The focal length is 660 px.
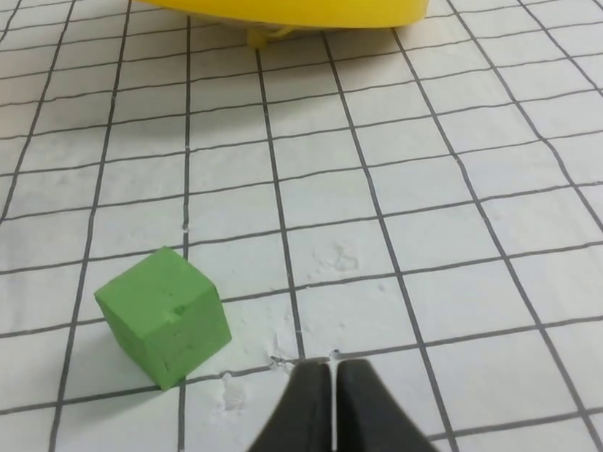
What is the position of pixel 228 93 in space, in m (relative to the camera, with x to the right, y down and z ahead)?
(-0.043, -0.078, 0.388)

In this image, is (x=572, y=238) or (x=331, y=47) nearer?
(x=572, y=238)

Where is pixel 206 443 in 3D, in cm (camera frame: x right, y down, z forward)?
(-3.2, 7.4, 22.4)

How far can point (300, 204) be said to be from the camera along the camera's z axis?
31.1 cm

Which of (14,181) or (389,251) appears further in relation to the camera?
(14,181)

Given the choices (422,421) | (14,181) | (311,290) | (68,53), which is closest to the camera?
(422,421)

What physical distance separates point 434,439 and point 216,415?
75 mm

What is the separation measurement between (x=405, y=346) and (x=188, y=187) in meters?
0.141

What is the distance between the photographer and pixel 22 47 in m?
0.458

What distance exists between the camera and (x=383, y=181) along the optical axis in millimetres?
317

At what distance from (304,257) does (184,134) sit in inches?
4.75

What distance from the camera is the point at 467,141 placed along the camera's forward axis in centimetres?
33.4

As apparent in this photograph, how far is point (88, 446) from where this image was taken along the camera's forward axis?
228 mm

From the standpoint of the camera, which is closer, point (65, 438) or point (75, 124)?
point (65, 438)

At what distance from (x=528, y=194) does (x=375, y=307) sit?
9.6 cm

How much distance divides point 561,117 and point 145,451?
25.6cm

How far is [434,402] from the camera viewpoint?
0.228m

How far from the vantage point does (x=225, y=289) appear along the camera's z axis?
275 millimetres

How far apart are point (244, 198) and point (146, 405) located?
116 millimetres

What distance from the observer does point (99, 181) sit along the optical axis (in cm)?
33.9

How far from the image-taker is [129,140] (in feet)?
1.190

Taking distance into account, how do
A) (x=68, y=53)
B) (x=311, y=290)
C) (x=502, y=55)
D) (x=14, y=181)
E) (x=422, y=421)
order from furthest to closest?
(x=68, y=53), (x=502, y=55), (x=14, y=181), (x=311, y=290), (x=422, y=421)

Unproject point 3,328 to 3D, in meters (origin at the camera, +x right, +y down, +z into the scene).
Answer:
(-0.123, 0.042, 0.271)
